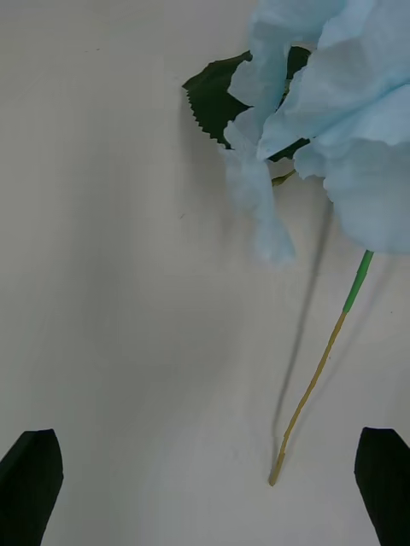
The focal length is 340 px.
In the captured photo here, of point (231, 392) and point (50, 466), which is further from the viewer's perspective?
point (231, 392)

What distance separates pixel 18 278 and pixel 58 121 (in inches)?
4.35

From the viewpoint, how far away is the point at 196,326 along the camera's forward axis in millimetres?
224

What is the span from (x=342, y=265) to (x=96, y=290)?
0.160 m

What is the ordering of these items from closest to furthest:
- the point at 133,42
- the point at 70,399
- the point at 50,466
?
the point at 50,466 → the point at 133,42 → the point at 70,399

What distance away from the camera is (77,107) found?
19.9 centimetres

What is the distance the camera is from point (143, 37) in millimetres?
183

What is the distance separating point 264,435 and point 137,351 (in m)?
0.109

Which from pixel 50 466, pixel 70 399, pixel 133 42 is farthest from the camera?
pixel 70 399

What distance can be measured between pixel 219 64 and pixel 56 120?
0.335 feet

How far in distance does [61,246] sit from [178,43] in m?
0.141

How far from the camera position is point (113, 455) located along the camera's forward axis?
0.266m

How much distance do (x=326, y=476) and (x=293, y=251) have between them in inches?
6.64

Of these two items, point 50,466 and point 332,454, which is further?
point 332,454

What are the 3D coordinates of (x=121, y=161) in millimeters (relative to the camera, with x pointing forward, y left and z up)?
(203, 48, 68)

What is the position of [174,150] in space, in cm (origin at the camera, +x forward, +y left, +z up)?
(19.7, 1.5, 7.3)

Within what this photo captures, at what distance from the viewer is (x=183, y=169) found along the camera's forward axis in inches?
7.82

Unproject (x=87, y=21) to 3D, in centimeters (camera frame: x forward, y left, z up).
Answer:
(18.5, 6.3, 14.1)

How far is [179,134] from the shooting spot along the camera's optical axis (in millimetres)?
194

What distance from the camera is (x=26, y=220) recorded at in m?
0.223

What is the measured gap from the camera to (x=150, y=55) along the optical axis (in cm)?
18.5

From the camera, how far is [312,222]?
19.5 cm
